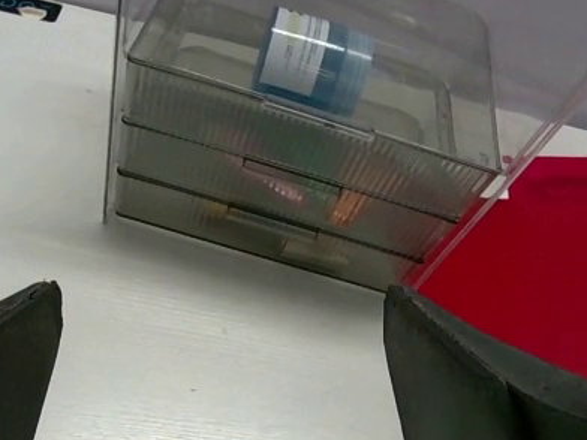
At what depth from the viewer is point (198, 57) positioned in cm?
39.6

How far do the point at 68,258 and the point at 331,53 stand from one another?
24.1cm

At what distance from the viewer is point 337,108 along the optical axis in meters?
0.402

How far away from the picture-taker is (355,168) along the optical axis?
1.296 ft

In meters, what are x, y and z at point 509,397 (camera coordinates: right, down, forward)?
(0.029, 0.024, 0.081)

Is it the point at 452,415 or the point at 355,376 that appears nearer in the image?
the point at 452,415

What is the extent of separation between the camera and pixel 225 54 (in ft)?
1.346

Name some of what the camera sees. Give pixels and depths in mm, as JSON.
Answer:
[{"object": "blue-and-white cylindrical jar", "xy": [312, 57], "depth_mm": 387}]

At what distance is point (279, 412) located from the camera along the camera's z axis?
404mm

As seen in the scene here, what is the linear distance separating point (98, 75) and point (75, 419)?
1.112 feet

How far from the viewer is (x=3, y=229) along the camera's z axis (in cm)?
42.7

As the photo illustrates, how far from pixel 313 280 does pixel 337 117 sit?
0.157 m

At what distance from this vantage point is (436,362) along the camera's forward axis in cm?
11.0

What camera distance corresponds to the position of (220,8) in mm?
434

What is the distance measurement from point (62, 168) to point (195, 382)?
0.216 meters

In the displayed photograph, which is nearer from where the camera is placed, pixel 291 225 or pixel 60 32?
pixel 291 225

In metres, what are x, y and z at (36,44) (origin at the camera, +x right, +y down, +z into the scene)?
(-0.254, -0.175, 0.563)

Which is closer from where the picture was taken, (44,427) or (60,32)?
(44,427)
